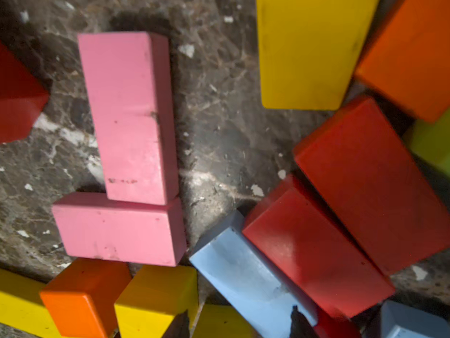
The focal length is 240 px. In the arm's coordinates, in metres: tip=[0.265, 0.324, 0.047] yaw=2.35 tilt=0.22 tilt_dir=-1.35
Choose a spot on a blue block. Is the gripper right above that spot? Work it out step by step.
Blue block: pixel (264, 295)
Where the gripper would land: (244, 289)
Error right in the image: about 0.009 m
Error up in the image: about -0.001 m
Image right, in the arm's axes = (cos(yaw), sin(yaw)) = (cos(2.35), sin(2.35)) = (-0.703, 0.711)
Image up, in the arm's axes = (-sin(yaw), cos(yaw)) = (-0.711, -0.703)
Move = error right * image right + error up * image up = 0.009 * (-0.703, 0.711) + (-0.001) * (-0.711, -0.703) = (-0.006, 0.007) m
Target = tip + move = (0.265, 0.324) + (-0.006, 0.007) = (0.259, 0.331) m
Distance to move = sqrt((-0.006)^2 + 0.007^2) = 0.009 m
Lined up (within 0.02 m)? 0.009 < 0.02, so yes
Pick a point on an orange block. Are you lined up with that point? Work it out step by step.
Orange block: pixel (80, 295)
Where the gripper would land: (244, 289)
Error right in the image: about -0.077 m
Error up in the image: about -0.005 m
Image right, in the arm's axes = (cos(yaw), sin(yaw)) = (cos(2.35), sin(2.35)) = (-0.703, 0.711)
Image up, in the arm's axes = (-sin(yaw), cos(yaw)) = (-0.711, -0.703)
Move = error right * image right + error up * image up = -0.077 * (-0.703, 0.711) + (-0.005) * (-0.711, -0.703) = (0.058, -0.051) m
Target = tip + move = (0.265, 0.324) + (0.058, -0.051) = (0.323, 0.273) m
Distance to move = sqrt(0.058^2 + (-0.051)^2) = 0.077 m
Lined up (within 0.02 m)? 0.077 >= 0.02, so no
